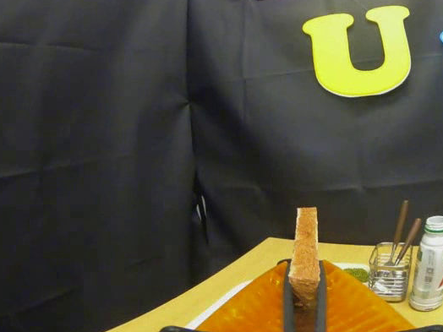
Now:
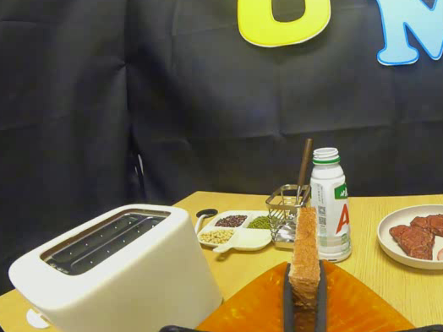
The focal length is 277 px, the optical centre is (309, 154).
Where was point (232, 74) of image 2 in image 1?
[311, 123]
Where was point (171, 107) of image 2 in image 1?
[243, 153]
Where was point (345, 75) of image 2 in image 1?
[427, 127]
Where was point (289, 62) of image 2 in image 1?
[369, 113]
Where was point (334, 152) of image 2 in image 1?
out of view
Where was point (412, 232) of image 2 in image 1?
out of view
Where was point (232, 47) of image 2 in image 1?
[310, 94]
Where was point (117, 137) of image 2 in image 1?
[182, 179]
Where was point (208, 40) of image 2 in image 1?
[283, 85]
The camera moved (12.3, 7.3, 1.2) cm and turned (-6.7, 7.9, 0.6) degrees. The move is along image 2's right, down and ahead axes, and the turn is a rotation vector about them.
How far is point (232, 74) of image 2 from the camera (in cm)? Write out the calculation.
In image 1: (311, 123)
Lens distortion: too large to triangulate
Depth ≈ 75.6 cm
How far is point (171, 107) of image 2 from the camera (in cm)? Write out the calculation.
In image 1: (243, 153)
Lens distortion: too large to triangulate
Depth ≈ 80.8 cm
